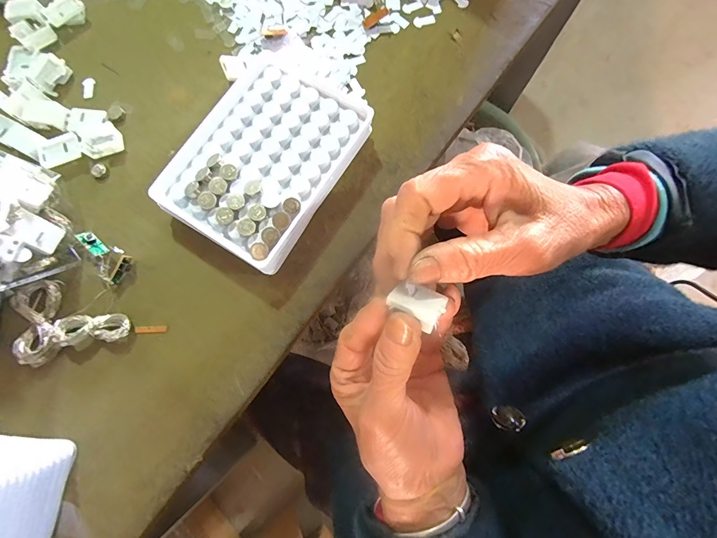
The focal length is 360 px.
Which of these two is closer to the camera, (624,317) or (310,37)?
(310,37)

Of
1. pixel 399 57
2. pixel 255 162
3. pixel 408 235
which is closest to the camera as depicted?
pixel 408 235

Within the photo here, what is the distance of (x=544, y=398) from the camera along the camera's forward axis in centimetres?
32.0

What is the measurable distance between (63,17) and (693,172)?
18.14 inches

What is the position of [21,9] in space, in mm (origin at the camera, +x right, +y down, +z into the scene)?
(-272, -209, 294)

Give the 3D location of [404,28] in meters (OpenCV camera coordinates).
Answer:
(0.037, -0.194, 0.294)

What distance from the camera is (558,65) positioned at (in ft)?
3.696

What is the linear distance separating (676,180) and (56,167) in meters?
0.400

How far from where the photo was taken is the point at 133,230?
258 millimetres

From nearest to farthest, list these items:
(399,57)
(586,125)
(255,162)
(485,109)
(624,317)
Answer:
(255,162)
(399,57)
(624,317)
(485,109)
(586,125)

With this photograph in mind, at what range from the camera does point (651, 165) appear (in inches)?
8.17

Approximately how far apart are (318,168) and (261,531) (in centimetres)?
94.2

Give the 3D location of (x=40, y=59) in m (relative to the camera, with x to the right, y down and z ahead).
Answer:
(-0.245, -0.161, 0.281)

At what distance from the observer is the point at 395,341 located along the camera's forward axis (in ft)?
0.600

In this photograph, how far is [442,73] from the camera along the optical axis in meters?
0.282

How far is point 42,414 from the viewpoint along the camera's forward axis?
23.8 centimetres

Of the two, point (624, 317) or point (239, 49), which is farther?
point (624, 317)

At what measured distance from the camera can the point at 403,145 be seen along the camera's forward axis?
0.271 meters

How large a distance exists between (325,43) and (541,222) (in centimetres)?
22.5

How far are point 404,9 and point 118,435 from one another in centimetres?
37.7

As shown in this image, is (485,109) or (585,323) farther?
(485,109)

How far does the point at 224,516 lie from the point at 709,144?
1063 millimetres

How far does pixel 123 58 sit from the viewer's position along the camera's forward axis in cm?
29.5
